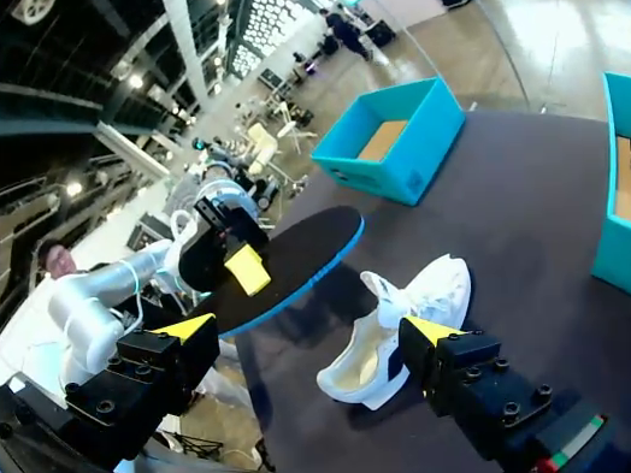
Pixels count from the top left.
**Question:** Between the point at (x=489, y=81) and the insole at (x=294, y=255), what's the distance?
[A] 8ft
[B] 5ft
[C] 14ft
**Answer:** A

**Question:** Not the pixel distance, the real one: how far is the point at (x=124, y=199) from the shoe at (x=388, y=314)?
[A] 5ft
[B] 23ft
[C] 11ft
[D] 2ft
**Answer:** B

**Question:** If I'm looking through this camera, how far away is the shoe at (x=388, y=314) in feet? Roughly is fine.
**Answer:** 1ft

